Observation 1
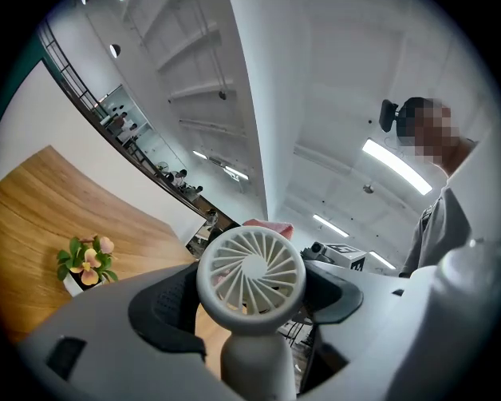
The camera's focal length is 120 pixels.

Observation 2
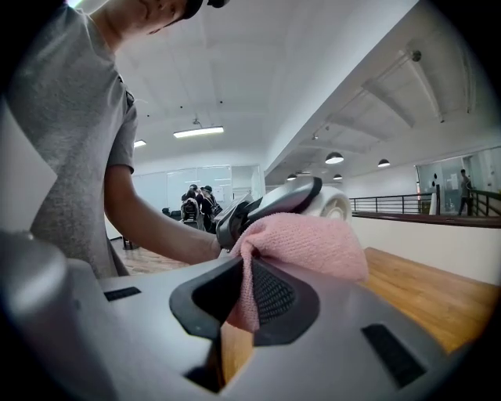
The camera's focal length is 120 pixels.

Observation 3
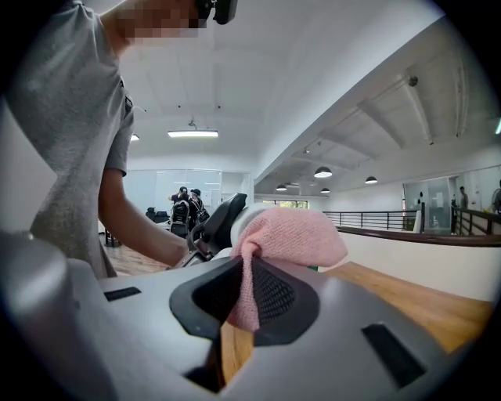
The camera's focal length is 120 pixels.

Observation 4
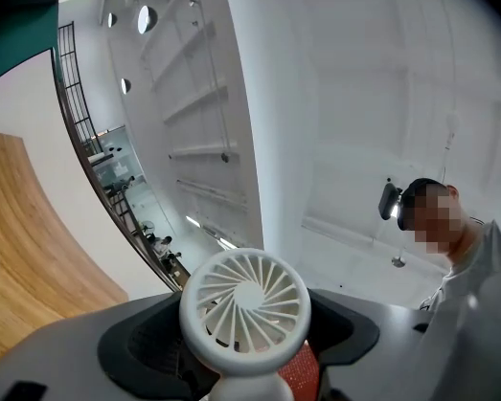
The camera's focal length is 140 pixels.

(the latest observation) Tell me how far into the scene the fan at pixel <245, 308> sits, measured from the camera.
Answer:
Around 0.07 m.
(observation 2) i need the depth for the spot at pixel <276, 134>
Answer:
Its depth is about 2.56 m.
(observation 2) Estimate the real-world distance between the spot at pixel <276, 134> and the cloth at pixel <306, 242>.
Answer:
I'd say 2.98 m.
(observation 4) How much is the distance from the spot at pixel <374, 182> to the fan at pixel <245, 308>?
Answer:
That's roughly 2.76 m.
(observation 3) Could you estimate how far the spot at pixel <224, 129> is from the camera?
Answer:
The camera is 3.26 m from the spot at pixel <224, 129>.
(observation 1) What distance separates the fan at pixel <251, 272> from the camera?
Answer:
The camera is 0.09 m from the fan at pixel <251, 272>.
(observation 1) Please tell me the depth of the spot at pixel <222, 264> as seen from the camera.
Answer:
Somewhere near 0.09 m.
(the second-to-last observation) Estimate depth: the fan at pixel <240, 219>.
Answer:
Looks like 0.11 m.
